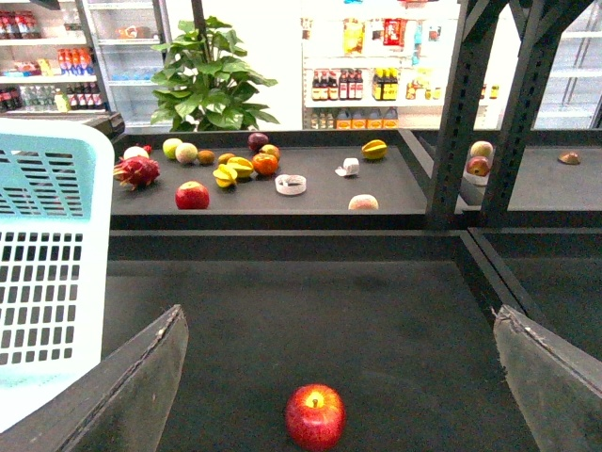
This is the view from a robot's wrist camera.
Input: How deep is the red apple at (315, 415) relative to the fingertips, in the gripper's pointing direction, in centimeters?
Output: 20.7 cm from the fingertips.
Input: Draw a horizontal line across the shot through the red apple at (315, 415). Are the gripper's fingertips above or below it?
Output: In the shot, the gripper's fingertips are above the red apple at (315, 415).
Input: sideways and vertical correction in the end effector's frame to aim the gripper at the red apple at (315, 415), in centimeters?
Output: Shift 0.8 cm right and 35.7 cm down.
